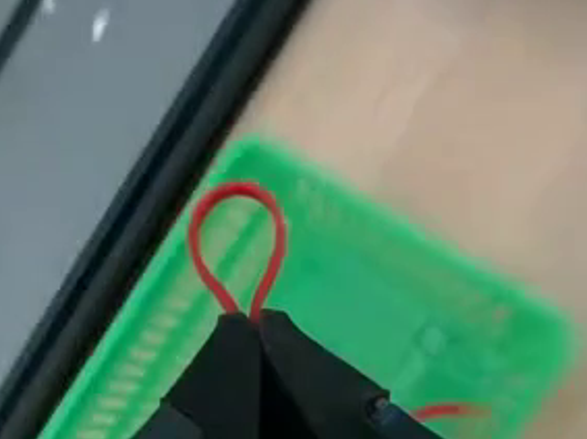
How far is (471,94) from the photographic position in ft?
0.81

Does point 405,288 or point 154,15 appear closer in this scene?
point 405,288

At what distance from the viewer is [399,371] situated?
0.23 metres

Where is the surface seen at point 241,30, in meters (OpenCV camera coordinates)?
(-0.021, -0.074, 0.263)

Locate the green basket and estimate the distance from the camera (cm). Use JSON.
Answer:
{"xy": [361, 326], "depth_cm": 23.8}

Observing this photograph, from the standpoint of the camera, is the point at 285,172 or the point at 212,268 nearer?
the point at 285,172

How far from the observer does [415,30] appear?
259mm

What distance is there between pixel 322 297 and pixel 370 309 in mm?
18

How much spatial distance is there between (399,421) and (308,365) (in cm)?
1.7

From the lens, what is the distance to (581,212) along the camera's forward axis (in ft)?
0.74

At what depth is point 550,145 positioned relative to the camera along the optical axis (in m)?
0.23

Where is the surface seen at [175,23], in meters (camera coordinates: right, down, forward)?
(-0.239, -0.392, 1.335)

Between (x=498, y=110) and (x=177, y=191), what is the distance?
120 mm

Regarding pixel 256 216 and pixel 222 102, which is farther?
pixel 222 102

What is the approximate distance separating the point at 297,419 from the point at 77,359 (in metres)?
0.21

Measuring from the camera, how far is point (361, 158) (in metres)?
0.25

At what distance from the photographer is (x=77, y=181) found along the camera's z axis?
1.32 metres

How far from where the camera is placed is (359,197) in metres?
0.19

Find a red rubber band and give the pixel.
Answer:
(237, 253)
